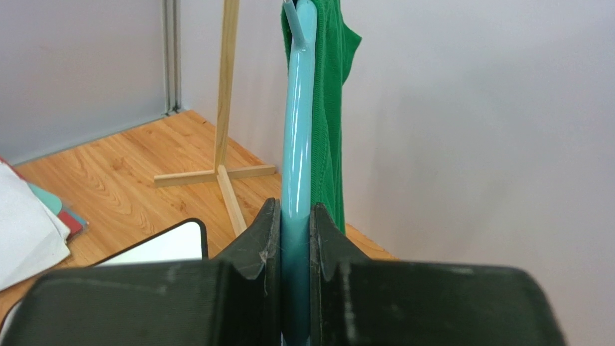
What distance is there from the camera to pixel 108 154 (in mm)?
710

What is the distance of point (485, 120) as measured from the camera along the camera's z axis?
473mm

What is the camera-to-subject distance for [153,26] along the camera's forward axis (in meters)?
0.78

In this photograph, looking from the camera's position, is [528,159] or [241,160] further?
[241,160]

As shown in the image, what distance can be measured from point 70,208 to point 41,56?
321 mm

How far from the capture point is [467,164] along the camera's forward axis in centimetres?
51.5

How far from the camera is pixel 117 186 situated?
25.57 inches

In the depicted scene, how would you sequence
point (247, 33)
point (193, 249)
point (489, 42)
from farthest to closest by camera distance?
point (247, 33) → point (489, 42) → point (193, 249)

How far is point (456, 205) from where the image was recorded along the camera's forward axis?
0.55 m

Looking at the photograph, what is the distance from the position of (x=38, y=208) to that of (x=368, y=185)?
1.980 ft

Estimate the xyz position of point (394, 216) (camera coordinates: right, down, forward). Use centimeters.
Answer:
(17.3, 8.7, 64.3)

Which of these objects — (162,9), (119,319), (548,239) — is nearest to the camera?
(119,319)

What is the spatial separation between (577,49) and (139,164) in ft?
2.55

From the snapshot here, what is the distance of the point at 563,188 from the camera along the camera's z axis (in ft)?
1.47

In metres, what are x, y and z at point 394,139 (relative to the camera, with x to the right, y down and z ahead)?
(0.154, -0.059, 0.573)

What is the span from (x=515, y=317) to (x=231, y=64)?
0.58 m

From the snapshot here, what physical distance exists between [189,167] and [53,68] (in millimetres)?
344

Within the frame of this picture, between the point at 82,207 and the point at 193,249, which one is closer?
the point at 193,249

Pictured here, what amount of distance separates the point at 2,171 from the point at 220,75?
1.425 ft

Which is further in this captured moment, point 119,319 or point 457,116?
point 457,116

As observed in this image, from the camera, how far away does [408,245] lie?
65.3 centimetres

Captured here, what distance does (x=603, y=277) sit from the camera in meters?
0.47

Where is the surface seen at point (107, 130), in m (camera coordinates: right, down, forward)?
(-0.525, -0.110, 0.820)
